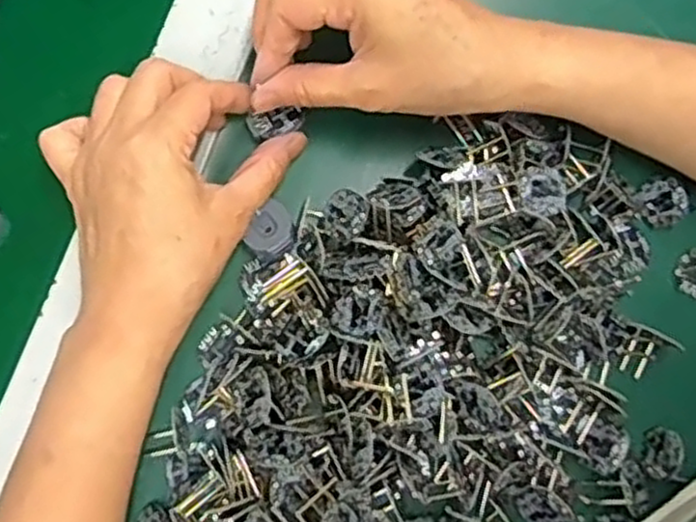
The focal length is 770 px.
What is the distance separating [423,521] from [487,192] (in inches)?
6.02

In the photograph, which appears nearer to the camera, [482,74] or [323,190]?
[482,74]

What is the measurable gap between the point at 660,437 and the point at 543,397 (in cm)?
5.4

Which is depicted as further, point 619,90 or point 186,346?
point 186,346

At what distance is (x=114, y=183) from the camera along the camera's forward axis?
32.4 cm

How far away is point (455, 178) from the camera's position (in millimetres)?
360

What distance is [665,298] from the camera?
0.393 meters

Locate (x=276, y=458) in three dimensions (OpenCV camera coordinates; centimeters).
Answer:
(-3.3, 8.3, 34.0)

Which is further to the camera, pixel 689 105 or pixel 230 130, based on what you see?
pixel 230 130

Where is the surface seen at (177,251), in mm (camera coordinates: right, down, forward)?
(-74, -5, 322)

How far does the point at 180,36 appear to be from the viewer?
1.285ft

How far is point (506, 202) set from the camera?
36.4 cm

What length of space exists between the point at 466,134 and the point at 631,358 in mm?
132

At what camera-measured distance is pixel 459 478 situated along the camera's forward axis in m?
0.359

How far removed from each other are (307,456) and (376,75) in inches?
6.66

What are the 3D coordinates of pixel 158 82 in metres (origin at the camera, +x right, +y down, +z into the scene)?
(-0.091, -0.085, 0.350)

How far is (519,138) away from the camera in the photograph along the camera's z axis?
38.1 cm

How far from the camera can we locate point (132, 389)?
12.59 inches

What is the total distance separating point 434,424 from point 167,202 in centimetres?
15.2

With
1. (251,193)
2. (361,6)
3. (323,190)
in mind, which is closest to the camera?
(361,6)

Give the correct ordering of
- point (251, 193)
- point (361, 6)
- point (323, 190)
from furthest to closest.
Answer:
point (323, 190) > point (251, 193) > point (361, 6)

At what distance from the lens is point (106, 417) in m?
0.313

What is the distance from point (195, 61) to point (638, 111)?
0.218m
